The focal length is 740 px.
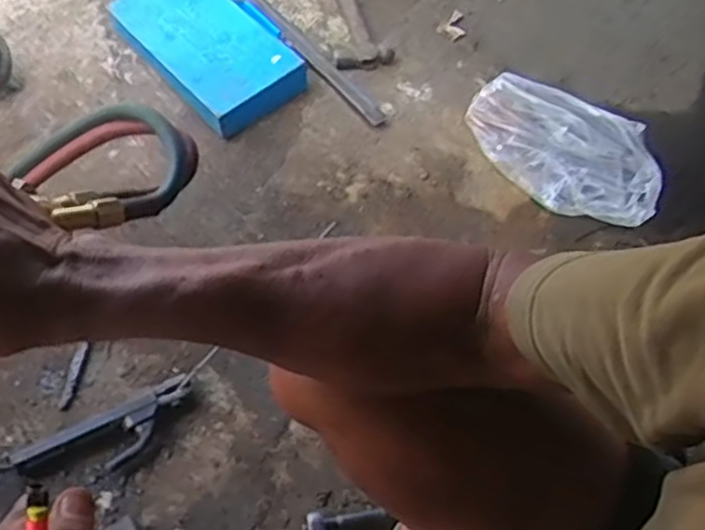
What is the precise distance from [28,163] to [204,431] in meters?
0.361

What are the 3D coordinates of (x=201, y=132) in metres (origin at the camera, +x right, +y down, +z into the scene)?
(-0.203, -0.179, 1.001)

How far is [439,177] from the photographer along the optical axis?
94.5 cm

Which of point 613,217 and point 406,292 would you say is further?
point 613,217

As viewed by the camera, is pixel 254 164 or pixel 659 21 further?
pixel 659 21

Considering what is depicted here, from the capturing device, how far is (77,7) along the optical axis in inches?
45.46

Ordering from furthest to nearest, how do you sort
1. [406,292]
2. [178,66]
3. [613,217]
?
[178,66], [613,217], [406,292]

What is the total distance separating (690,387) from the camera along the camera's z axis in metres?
0.278

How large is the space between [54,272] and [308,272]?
0.405ft

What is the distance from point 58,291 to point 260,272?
0.097m

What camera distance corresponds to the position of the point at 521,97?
37.20 inches

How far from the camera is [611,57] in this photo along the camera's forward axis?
102.9 cm

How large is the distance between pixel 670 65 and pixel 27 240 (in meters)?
0.923

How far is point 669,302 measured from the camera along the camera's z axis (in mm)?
285

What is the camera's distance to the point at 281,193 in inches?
37.13

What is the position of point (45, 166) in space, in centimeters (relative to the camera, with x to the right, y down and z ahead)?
(-22.2, -7.1, 53.7)

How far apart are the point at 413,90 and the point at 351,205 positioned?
19.8cm

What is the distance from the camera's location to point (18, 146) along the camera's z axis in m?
0.980

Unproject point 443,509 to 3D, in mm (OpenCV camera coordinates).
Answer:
(57, 152, 463)

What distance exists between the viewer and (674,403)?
285mm

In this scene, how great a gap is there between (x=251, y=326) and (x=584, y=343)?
0.166 meters

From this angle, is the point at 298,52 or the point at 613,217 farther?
the point at 298,52

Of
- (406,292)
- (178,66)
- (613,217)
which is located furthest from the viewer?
(178,66)
